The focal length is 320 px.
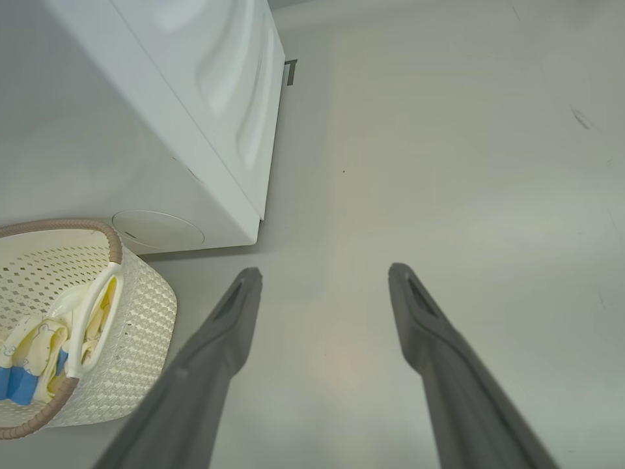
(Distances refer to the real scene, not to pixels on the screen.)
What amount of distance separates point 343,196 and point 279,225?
0.348 ft

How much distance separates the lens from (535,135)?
1.478 ft

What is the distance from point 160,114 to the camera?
0.28 metres

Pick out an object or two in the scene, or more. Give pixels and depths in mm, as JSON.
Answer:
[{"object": "washing machine", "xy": [182, 131], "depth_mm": 303}, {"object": "round cover", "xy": [157, 228], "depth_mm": 414}, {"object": "basket", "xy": [131, 312], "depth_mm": 357}]

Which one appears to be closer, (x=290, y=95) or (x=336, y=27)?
(x=290, y=95)

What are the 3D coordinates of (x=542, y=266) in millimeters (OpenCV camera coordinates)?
(275, 38, 365)

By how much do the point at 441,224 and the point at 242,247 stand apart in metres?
0.29

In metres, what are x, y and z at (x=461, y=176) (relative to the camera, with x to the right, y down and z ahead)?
(0.215, -0.084, 0.449)

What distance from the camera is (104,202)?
1.196ft

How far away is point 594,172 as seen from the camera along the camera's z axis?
15.82 inches

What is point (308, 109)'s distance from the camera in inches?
23.30

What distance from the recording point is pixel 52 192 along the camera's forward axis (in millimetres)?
350

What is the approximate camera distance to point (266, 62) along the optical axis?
1.795 ft

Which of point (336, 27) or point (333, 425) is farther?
point (336, 27)

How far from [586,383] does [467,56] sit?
1.773ft

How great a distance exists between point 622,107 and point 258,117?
1.785 feet

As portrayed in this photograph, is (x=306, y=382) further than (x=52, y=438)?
No

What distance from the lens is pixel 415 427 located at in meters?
0.32
